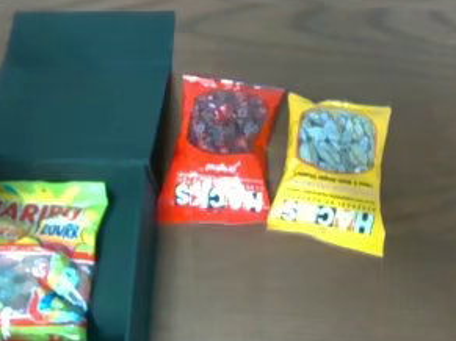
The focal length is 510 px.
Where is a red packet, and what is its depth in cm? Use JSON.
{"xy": [215, 191], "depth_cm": 50.8}
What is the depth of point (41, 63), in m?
0.592
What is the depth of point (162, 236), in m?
0.515
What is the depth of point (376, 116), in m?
0.540
